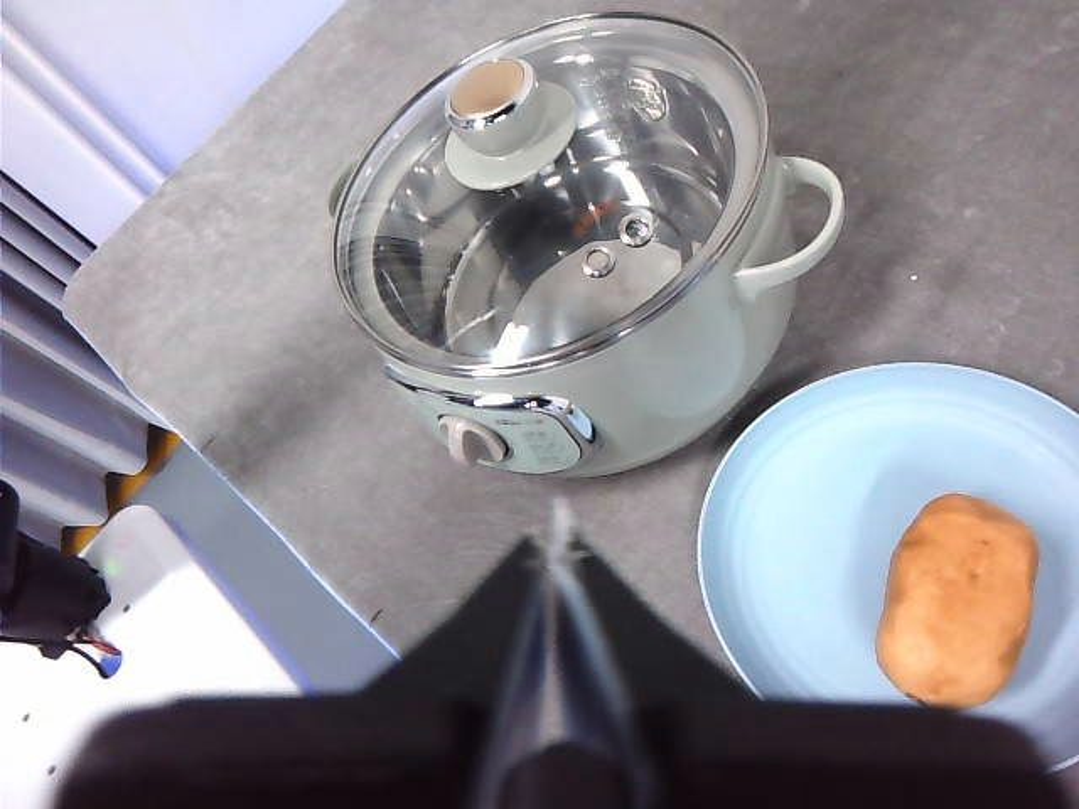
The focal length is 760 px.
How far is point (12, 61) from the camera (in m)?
1.123
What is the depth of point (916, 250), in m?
0.453
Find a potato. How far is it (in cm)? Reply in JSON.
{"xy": [965, 560], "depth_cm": 31.4}
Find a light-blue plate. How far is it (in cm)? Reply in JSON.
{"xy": [818, 489], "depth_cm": 40.1}
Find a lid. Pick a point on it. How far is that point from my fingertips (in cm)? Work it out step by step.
Where the fingertips would meet: at (552, 548), depth: about 13.4 cm
Lid: at (552, 152), depth: about 35.5 cm
Forward = object depth - fingertip depth = 35.5 - 13.4 = 22.1 cm
Right of the fingertips: about 0.0 cm
Down from the fingertips: about -14.3 cm
Straight-line distance = sqrt(forward^2 + right^2 + down^2) = sqrt(22.1^2 + 0.0^2 + (-14.3)^2) = 26.3 cm
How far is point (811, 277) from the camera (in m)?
0.469
